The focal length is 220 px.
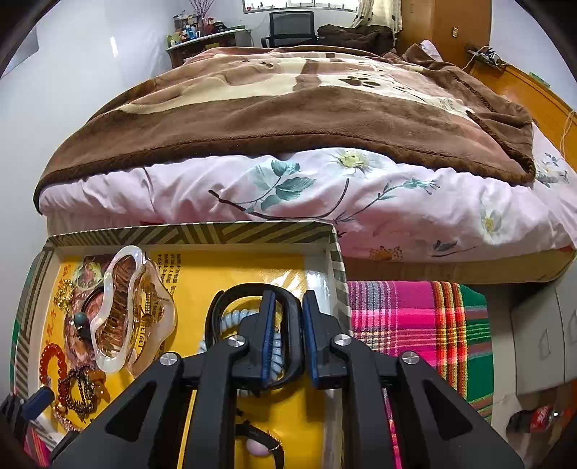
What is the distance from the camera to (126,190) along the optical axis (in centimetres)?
31.5

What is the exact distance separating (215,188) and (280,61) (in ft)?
2.411

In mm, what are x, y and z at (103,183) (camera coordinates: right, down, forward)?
(-365, -117, 319)

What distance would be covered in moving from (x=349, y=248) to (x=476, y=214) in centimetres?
22.8

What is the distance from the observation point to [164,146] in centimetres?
33.7

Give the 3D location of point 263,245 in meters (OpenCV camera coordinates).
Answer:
(-0.016, 0.002, 0.151)

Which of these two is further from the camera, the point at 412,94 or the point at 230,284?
the point at 412,94

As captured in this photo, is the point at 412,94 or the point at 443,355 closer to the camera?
the point at 443,355

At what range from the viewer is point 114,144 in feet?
1.217

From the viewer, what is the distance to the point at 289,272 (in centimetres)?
15.2

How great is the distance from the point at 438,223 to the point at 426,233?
0.079 feet

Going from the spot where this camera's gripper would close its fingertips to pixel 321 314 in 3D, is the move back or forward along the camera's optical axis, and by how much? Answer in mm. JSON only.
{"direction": "back", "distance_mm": 30}

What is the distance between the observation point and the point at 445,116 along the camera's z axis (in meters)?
0.441

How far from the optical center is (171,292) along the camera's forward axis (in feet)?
0.477

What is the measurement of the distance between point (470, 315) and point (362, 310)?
9.5cm

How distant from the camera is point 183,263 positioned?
0.159 metres

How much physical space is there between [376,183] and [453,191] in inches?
5.53

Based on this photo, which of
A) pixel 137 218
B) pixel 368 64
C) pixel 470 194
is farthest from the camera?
pixel 368 64

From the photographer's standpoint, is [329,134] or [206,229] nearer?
[206,229]

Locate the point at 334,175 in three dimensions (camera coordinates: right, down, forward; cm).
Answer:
(6.3, -8.8, 28.0)

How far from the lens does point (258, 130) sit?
355 millimetres

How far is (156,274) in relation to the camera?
0.138m

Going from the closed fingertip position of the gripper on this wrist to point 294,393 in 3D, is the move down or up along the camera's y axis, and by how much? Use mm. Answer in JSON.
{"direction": "down", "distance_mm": 52}

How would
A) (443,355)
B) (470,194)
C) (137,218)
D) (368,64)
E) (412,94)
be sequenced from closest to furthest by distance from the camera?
(443,355), (470,194), (137,218), (412,94), (368,64)

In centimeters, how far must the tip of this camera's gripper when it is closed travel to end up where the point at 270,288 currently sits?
1.4

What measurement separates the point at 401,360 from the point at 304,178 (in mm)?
259

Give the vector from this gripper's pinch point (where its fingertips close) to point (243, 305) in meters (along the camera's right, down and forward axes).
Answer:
(-0.029, 0.004, 0.008)
